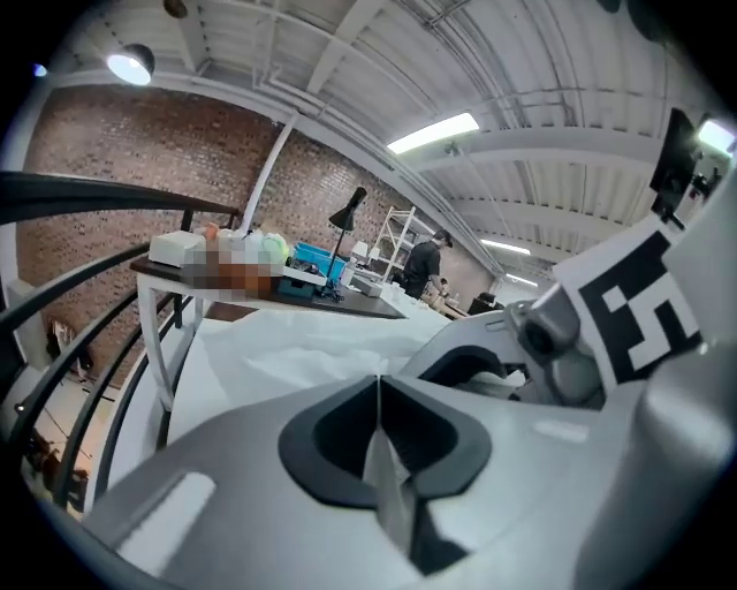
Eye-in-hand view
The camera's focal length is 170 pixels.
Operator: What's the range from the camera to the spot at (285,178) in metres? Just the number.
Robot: 2.09
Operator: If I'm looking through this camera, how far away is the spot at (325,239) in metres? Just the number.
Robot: 2.73
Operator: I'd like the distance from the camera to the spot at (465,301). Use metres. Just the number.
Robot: 5.78
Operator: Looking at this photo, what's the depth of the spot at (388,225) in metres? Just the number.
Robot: 3.21
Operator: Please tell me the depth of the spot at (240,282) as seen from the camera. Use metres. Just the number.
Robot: 0.53
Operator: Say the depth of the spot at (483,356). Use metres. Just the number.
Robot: 0.10
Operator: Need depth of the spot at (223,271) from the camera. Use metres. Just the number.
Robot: 0.55
